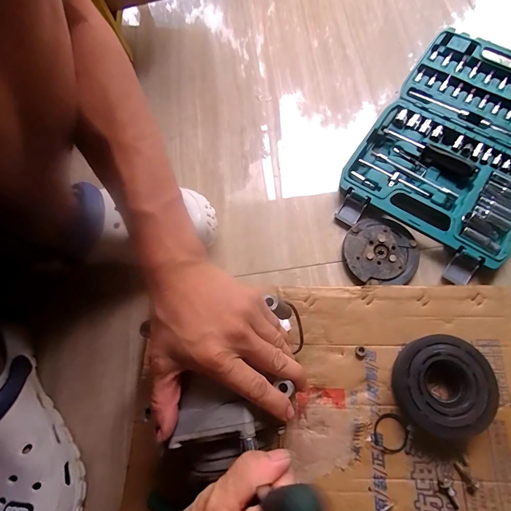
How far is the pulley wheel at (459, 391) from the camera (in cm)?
37.3
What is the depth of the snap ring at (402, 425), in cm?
36.9
